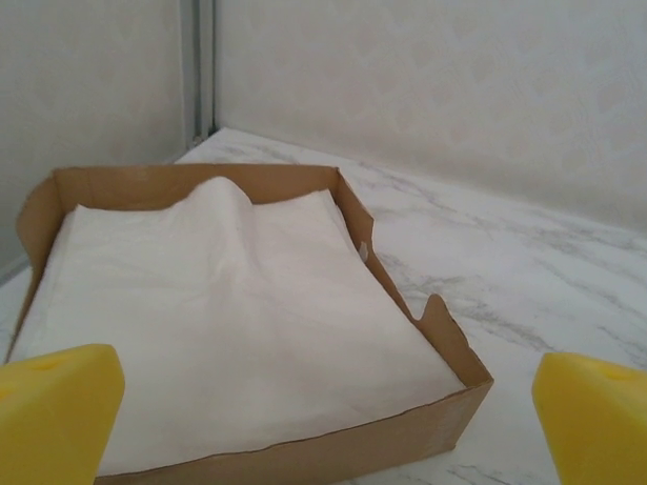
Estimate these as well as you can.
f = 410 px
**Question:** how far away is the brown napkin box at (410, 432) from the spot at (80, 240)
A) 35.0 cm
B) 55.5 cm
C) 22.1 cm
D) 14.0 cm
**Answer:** C)

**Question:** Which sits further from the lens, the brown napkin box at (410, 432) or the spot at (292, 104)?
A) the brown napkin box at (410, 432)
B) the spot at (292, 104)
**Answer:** B)

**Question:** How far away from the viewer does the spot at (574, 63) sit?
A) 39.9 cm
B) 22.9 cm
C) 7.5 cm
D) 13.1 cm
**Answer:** A)

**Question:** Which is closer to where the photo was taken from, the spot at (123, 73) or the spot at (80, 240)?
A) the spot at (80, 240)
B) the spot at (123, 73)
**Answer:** A)

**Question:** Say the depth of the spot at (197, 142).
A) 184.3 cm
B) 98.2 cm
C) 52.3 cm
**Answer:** C)

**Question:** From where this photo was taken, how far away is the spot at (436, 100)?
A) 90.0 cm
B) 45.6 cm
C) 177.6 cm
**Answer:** B)

